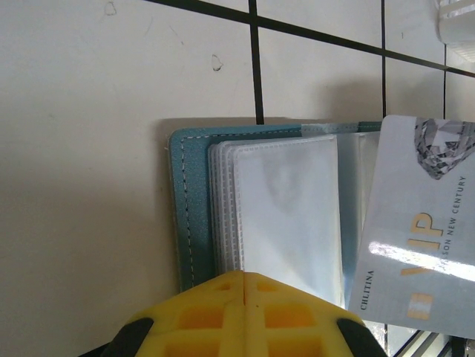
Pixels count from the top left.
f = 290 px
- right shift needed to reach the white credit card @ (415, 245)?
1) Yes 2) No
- 1) Yes
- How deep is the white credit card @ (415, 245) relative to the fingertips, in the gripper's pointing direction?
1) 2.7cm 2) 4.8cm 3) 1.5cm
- 1) 2.7cm
